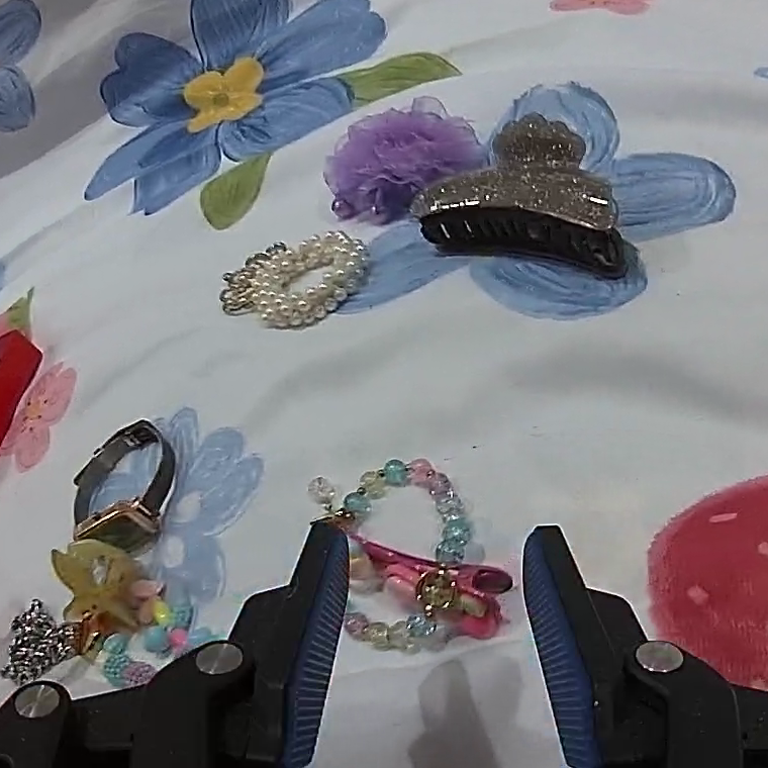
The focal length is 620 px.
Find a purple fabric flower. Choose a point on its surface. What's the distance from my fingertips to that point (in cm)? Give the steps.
Where the fingertips would meet: at (431, 552), depth ≈ 12.9 cm
Purple fabric flower: at (399, 158), depth ≈ 28.8 cm
Forward = object depth - fingertip depth = 28.8 - 12.9 = 15.9 cm
Right of the fingertips ≈ -1.4 cm
Down from the fingertips ≈ -14.4 cm
Total distance = sqrt(forward^2 + right^2 + down^2) = sqrt(15.9^2 + (-1.4)^2 + (-14.4)^2) = 21.5 cm
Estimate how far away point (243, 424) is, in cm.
25.2
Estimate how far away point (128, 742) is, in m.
0.062
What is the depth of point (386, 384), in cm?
23.3
